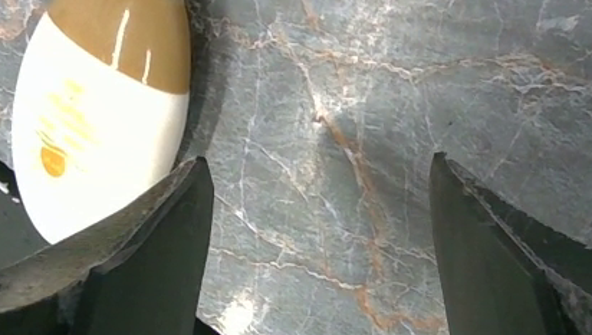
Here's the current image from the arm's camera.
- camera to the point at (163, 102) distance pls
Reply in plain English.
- From the viewpoint of this photo, the point at (163, 102) is 18.0 cm away.
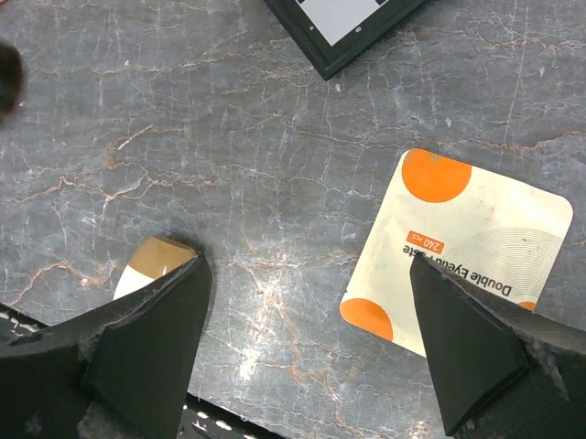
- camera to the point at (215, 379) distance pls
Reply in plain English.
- From the viewpoint of this photo, the point at (215, 379) is 26.7 cm away.
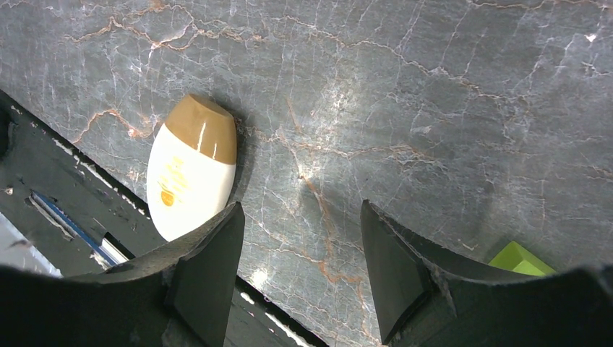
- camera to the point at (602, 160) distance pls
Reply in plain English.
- From the viewpoint of this photo, the point at (602, 160) is 12.3 cm away.
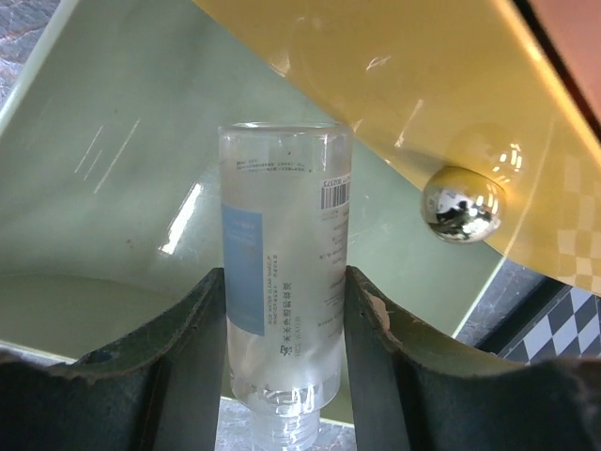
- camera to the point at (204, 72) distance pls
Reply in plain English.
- From the viewpoint of this photo, the point at (204, 72) is 20.3 cm away.
